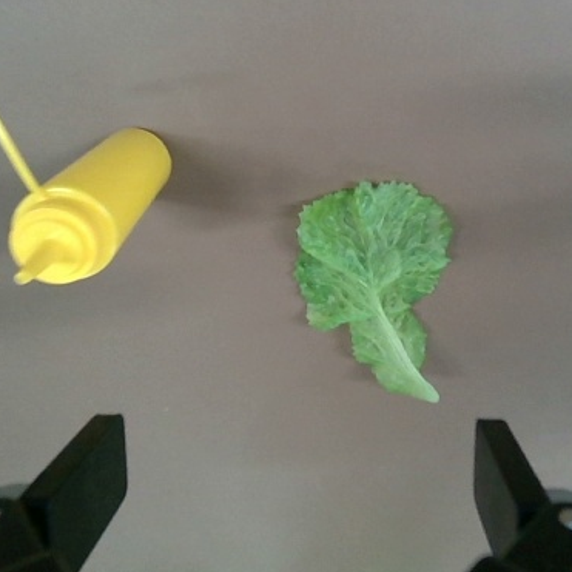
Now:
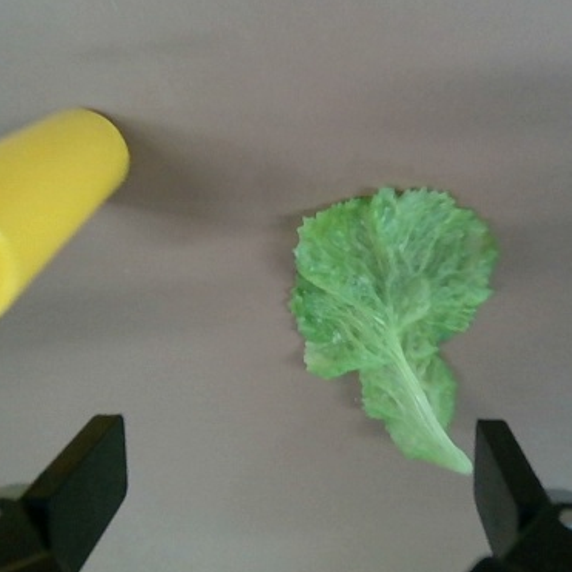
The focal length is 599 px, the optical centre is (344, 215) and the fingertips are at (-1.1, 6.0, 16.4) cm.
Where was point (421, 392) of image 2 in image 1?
[397, 339]
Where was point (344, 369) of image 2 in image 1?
[337, 322]
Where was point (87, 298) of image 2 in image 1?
[137, 273]
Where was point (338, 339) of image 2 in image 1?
[332, 301]
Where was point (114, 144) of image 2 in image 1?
[161, 154]
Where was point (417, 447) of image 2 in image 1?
[395, 382]
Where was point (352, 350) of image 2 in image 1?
[343, 308]
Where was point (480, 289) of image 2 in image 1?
[439, 257]
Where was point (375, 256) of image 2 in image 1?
[358, 234]
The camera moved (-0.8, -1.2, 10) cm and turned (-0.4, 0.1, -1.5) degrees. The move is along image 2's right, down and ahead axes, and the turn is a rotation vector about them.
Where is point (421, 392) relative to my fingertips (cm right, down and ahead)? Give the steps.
Match in image 1: (397, 339)
Lens distortion: small
Corrected for the turn = (397, 339) rotated by (0.4, -0.1, 1.5) degrees = (393, 336)
Parallax in y = 336 - 392 = -56 px
Pixels from centre = 336 - 215 = 121 px
Depth = (focal length · move down - pixels from centre · move ahead) / parallax = (599 · (-1.2) - 121 · 10) / (-56) = (-718.8 - 1210) / (-56) = -1928.8 / (-56) = 34.4 cm
Right of the camera = (x - centre x) · depth / focal length = (421 - 344) · 34.4 / 599 = 4.4 cm
Down from the camera = (y - centre y) · depth / focal length = (392 - 215) · 34.4 / 599 = 10.2 cm
From the fingertips = (right, down, depth) - fingertips = (4.4, 10.2, 34.4) - (-1.1, 6.0, 16.4) = (5.5, 4.2, 18.0) cm
Is that point where the fingertips would close? no
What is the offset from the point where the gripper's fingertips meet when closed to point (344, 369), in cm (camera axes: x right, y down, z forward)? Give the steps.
Match in image 1: (337, 322)
Lens distortion: small
Corrected for the turn = (337, 322) rotated by (0.4, -0.1, 1.5) degrees = (333, 317)
Parallax in y = 317 - 369 = -52 px
Pixels from centre = 317 - 215 = 102 px
Depth = (focal length · move down - pixels from centre · move ahead) / parallax = (599 · (-1.2) - 102 · 10) / (-52) = (-718.8 - 1020) / (-52) = -1738.8 / (-52) = 33.4 cm
Right of the camera = (x - centre x) · depth / focal length = (344 - 344) · 33.4 / 599 = 0.0 cm
Down from the camera = (y - centre y) · depth / focal length = (369 - 215) · 33.4 / 599 = 8.6 cm
From the fingertips = (right, down, depth) - fingertips = (0.0, 8.6, 33.4) - (-1.1, 6.0, 16.4) = (1.1, 2.6, 17.0) cm
Is that point where the fingertips would close? no
